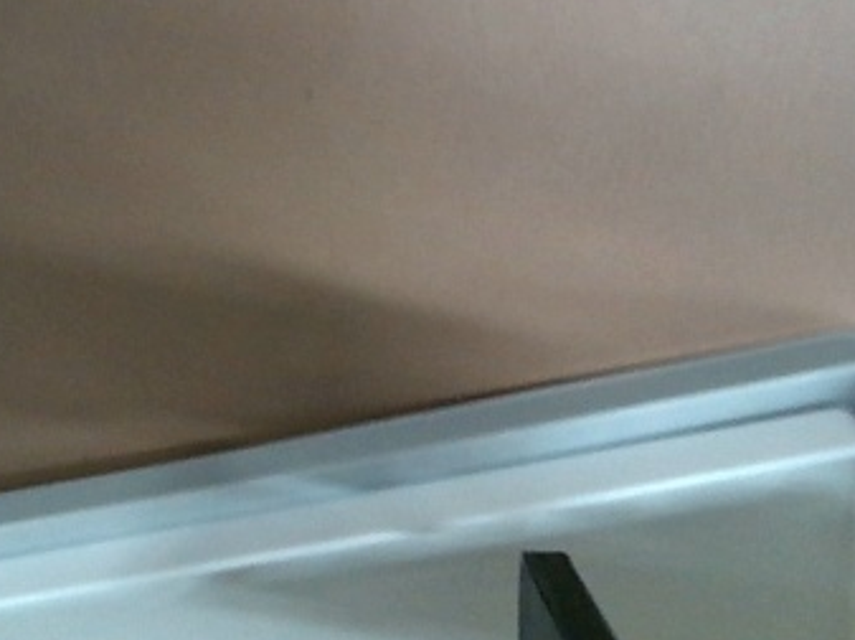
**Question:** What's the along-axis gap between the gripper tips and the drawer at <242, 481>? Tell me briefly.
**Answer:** Something like 2.5 cm.

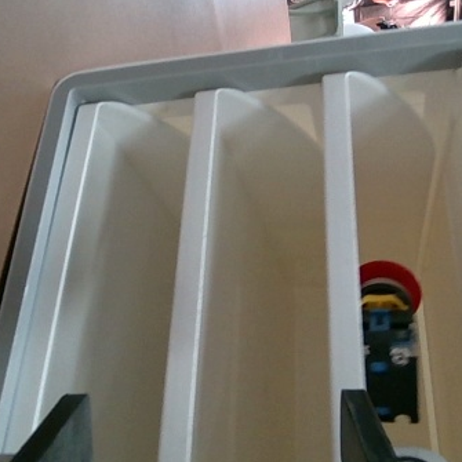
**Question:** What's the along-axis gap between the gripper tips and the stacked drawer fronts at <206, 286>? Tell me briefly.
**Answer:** Something like 7.3 cm.

